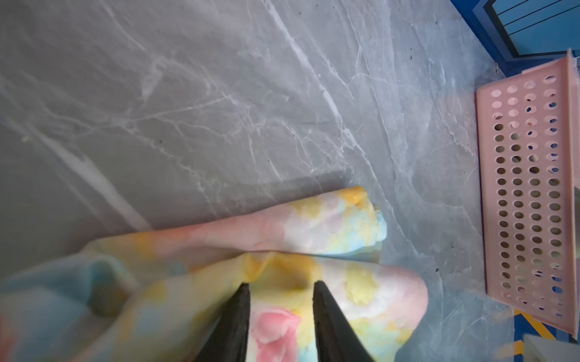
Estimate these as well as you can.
### Say how far the tool tip is from the cloth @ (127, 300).
a. 5.0 inches
b. 2.4 inches
b.

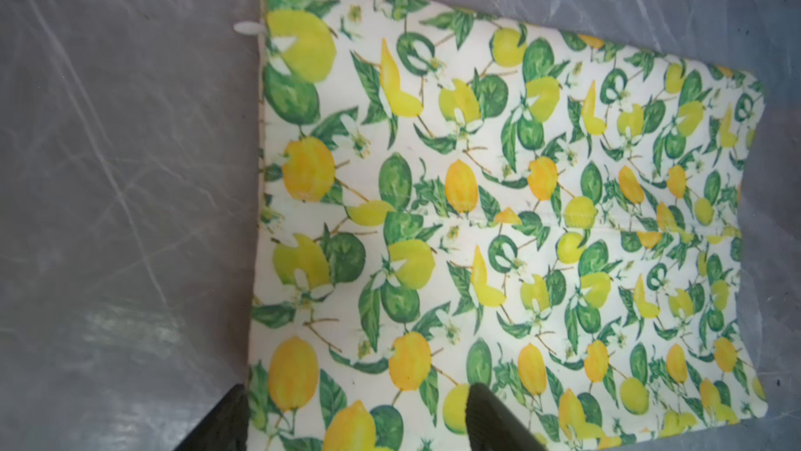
### Say how far the tool tip is from the cloth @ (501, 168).
a. 4.9 inches
b. 8.9 inches
c. 2.7 inches
a.

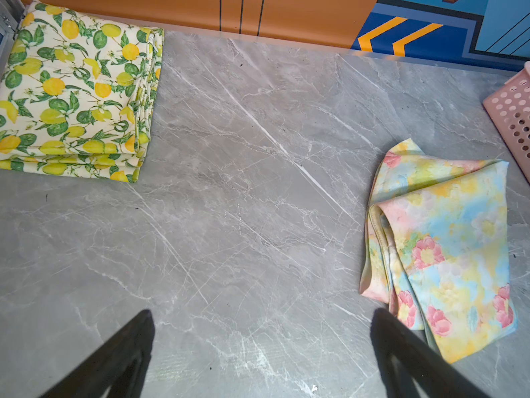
### Say how far the tool tip is from the cloth @ (436, 269).
a. 21.5 inches
b. 13.3 inches
b.

